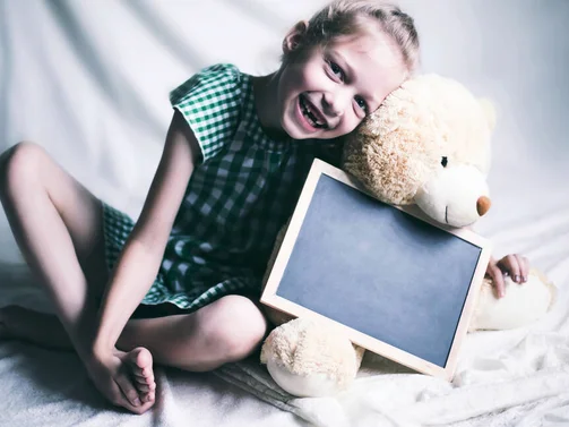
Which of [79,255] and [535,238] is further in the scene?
[535,238]

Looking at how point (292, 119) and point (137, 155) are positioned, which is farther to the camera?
point (137, 155)

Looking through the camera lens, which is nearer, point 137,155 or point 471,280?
point 471,280

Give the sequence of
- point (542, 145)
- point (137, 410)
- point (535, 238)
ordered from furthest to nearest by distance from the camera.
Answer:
point (542, 145), point (535, 238), point (137, 410)

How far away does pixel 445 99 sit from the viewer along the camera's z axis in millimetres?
989

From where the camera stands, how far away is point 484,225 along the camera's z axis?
1582 mm

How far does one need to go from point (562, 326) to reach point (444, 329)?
0.88ft

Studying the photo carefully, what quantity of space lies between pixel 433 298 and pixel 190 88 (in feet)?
1.55

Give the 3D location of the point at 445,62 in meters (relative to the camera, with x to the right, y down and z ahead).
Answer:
(0.42, -0.40, 1.87)

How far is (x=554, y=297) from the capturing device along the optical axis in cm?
122

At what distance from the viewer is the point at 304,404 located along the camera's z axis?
928 mm

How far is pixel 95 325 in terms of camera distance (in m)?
0.96

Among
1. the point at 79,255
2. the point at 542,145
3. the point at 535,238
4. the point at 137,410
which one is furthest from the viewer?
the point at 542,145

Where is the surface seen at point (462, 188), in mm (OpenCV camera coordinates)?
(244, -34, 976)

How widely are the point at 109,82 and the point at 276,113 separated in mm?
714

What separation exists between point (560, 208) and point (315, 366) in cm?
101

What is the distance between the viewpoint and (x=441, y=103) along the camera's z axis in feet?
3.23

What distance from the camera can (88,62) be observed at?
5.27ft

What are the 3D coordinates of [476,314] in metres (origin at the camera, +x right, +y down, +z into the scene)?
(0.31, 0.16, 1.13)

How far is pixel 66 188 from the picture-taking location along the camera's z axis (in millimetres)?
1073

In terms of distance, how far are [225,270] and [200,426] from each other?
10.8 inches

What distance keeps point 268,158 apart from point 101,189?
0.60 metres

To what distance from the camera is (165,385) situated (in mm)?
978
